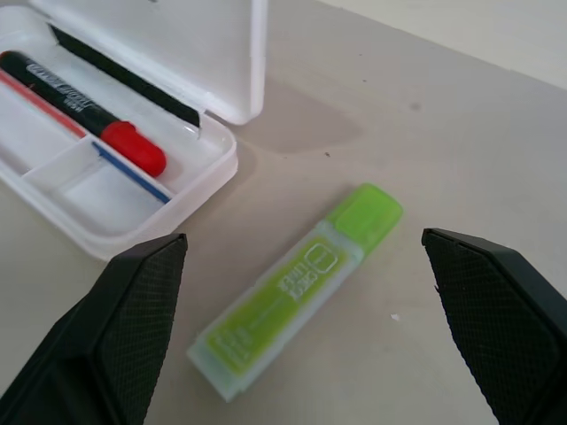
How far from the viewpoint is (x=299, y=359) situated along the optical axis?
13.9 cm

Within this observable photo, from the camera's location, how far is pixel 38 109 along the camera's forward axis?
200 mm

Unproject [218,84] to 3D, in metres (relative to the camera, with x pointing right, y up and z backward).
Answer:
(-0.030, 0.063, -0.171)

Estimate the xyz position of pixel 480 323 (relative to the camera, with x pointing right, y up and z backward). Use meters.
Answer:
(0.043, -0.024, -0.075)

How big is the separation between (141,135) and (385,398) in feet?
0.533

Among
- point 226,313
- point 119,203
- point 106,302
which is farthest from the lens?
point 119,203

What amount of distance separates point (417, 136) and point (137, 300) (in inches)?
7.79

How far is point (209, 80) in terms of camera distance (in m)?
0.173

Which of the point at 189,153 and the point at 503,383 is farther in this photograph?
the point at 189,153

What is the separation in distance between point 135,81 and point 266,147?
8.5 cm

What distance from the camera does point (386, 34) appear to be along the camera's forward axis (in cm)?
28.6

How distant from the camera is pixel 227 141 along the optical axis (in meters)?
0.187

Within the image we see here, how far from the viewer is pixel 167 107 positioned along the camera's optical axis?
19.7 centimetres

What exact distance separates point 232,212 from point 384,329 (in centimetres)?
8.8

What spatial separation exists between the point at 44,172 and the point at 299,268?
12.9cm

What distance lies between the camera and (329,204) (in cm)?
18.2

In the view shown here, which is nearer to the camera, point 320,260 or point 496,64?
point 320,260

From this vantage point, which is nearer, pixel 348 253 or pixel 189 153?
pixel 348 253

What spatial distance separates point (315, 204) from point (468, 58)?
20.1 cm

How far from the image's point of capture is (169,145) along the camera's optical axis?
0.622 feet

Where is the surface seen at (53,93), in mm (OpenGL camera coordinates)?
(-120, 63, -184)

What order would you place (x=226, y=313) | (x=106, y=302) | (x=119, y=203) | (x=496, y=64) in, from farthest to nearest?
(x=496, y=64)
(x=119, y=203)
(x=226, y=313)
(x=106, y=302)

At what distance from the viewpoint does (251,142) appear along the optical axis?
0.663 feet
